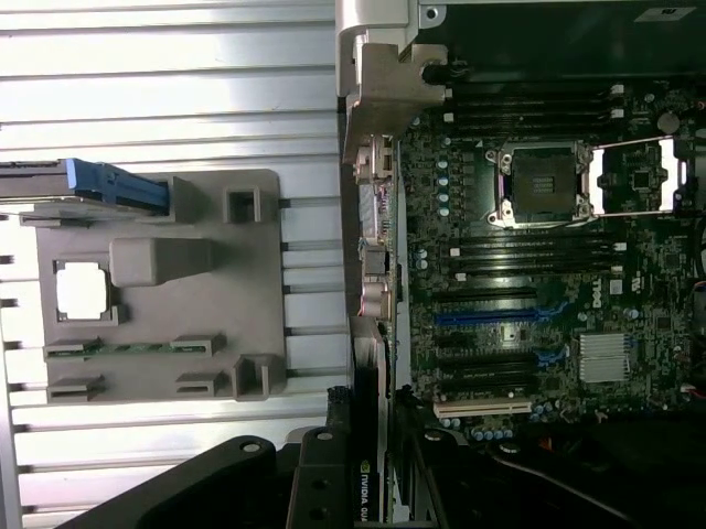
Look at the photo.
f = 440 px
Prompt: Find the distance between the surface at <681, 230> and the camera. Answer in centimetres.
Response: 39.5

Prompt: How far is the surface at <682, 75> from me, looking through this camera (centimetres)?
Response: 38.4

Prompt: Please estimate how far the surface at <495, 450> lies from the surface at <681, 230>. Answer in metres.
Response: 0.409

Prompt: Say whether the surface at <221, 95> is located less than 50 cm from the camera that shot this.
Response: yes

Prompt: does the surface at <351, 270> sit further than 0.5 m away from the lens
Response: no

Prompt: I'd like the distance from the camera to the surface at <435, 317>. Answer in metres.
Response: 0.393

